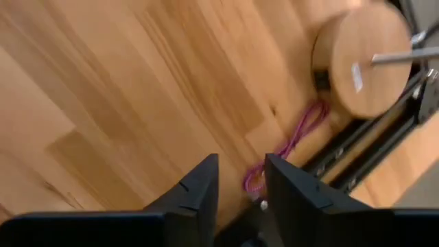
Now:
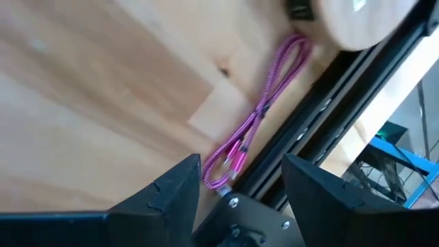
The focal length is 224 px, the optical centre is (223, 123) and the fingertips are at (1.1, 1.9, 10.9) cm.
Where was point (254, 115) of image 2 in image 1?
[287, 145]
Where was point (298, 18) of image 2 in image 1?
[320, 89]
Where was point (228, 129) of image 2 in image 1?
[268, 152]
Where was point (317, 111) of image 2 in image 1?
[332, 156]
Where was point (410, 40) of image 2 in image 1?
[405, 125]
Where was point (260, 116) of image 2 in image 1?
[292, 147]
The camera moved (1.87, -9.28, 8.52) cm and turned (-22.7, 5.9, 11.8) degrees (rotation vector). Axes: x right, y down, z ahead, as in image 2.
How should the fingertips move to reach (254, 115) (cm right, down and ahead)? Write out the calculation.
In image 1: (287, 145)
Lens distortion: small
Without the rotation = (287, 145) rotated by (22.7, -5.9, -11.8) degrees = (259, 43)
Shift in y = 43 - 115 = -72 px
Pixels from centre = 43 - 123 = -80 px
Depth = (focal length * move down - pixels from centre * move ahead) / shift = (224 * (-9.28) - (-80) * 8.52) / (-72) = (-2078.72 - (-681.6)) / (-72) = -1397.12 / (-72) = 19.4 cm
Right of the camera = (x - centre x) * depth / focal length = (254 - 223) * 19.4 / 224 = 2.7 cm
Down from the camera = (y - centre y) * depth / focal length = (115 - 123) * 19.4 / 224 = -0.7 cm
Offset = (right, down, depth) - fingertips = (2.7, -0.7, 19.4) - (1.1, 1.9, 10.9) = (1.6, -2.6, 8.5) cm
Would the fingertips close on that exact spot? no
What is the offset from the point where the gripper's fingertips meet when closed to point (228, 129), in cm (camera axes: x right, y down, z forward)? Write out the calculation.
In image 1: (268, 152)
Lens distortion: small
Without the rotation = (268, 152) rotated by (22.7, -5.9, -11.8) degrees = (241, 55)
Shift in y = 55 - 129 = -74 px
Pixels from centre = 55 - 123 = -68 px
Depth = (focal length * move down - pixels from centre * move ahead) / shift = (224 * (-9.28) - (-68) * 8.52) / (-74) = (-2078.72 - (-579.36)) / (-74) = -1499.36 / (-74) = 20.3 cm
Right of the camera = (x - centre x) * depth / focal length = (228 - 223) * 20.3 / 224 = 0.5 cm
Down from the camera = (y - centre y) * depth / focal length = (129 - 123) * 20.3 / 224 = 0.5 cm
Offset = (right, down, depth) - fingertips = (0.5, 0.5, 20.3) - (1.1, 1.9, 10.9) = (-0.6, -1.4, 9.4) cm
Would the fingertips close on that exact spot? no
